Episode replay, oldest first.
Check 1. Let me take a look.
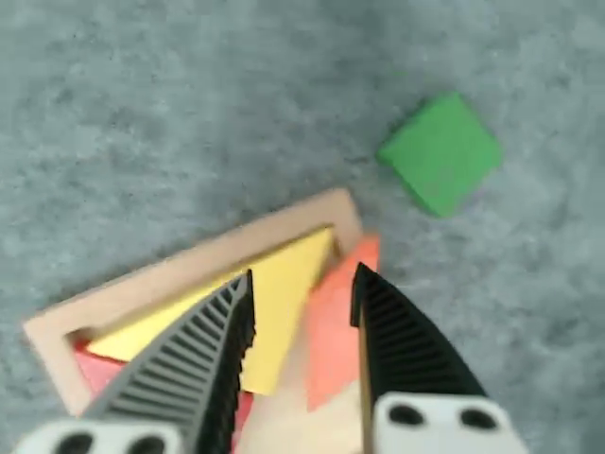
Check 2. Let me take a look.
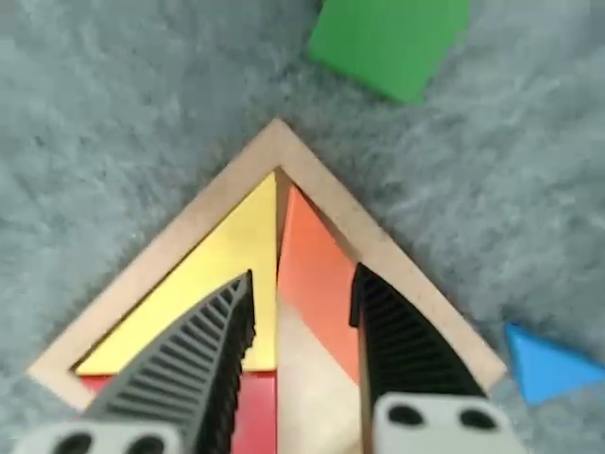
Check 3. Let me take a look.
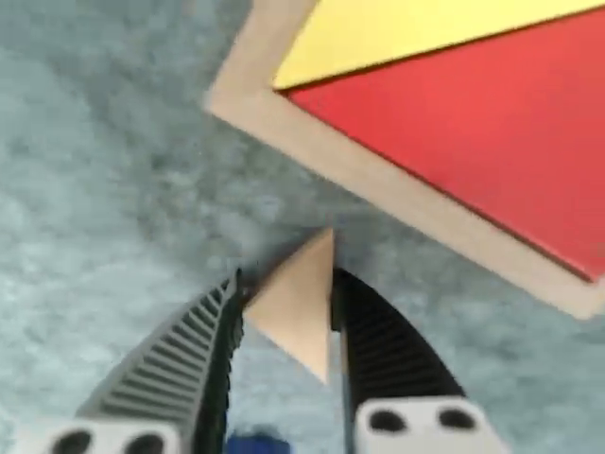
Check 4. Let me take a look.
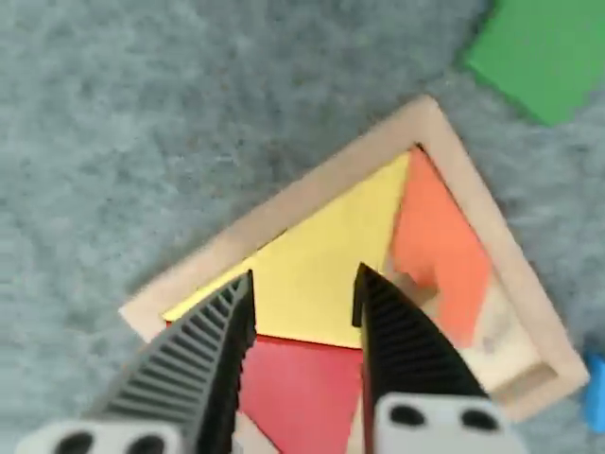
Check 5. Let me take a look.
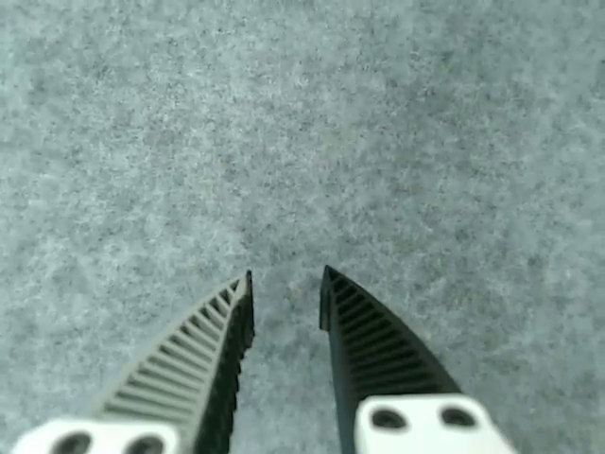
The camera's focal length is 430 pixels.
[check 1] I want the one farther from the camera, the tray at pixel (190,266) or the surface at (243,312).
tray at pixel (190,266)
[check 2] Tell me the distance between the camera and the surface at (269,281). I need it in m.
0.136
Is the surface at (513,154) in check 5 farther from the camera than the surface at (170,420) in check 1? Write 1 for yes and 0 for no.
1
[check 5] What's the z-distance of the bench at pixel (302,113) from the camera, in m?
0.142
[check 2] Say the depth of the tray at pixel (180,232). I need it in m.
0.130
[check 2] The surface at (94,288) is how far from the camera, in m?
0.143
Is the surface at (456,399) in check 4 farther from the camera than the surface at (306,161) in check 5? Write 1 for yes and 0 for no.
0
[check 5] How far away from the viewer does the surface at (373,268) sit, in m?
0.140
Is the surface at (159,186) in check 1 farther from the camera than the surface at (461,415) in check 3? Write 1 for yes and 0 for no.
1
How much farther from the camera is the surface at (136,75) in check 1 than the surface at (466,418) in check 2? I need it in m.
0.067
